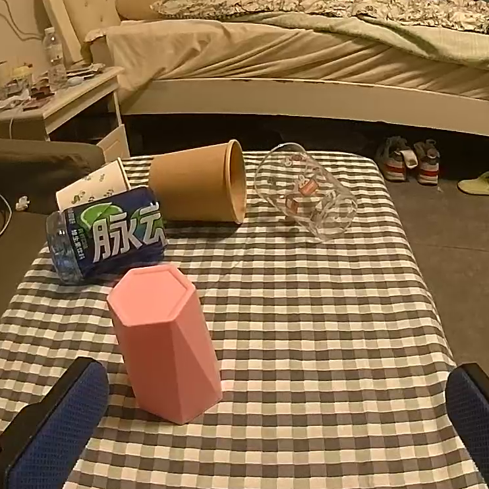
Suppose a haze effect is added that grows stronger toward the bottom of the picture; which of the blue-labelled bottle @ (108,235) or the pink hexagonal cup @ (155,310) looks hazier?
the pink hexagonal cup

If a sheet were pulled sideways across the picture so it covered the brown paper cup @ (200,185) before the blue-labelled bottle @ (108,235), which side would it come from, right or left?
right

If the pink hexagonal cup @ (155,310) were pushed to the left in the image, would it end up nearer the photo's centre?
no

In a Cartesian frame with y pointing up over the image, would subtracting the y of the pink hexagonal cup @ (155,310) from the y of the blue-labelled bottle @ (108,235) give a negative or positive number?
positive

